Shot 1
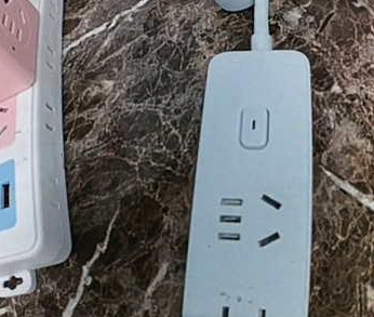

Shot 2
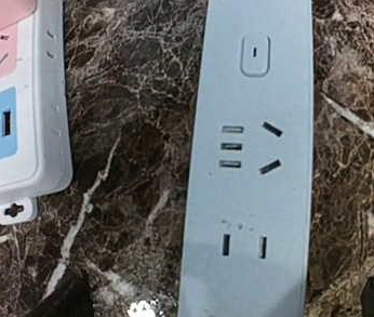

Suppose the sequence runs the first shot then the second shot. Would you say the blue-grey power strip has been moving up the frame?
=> Yes.
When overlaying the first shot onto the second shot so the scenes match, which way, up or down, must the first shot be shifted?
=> Up.
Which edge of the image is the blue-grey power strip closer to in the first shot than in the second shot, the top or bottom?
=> Bottom.
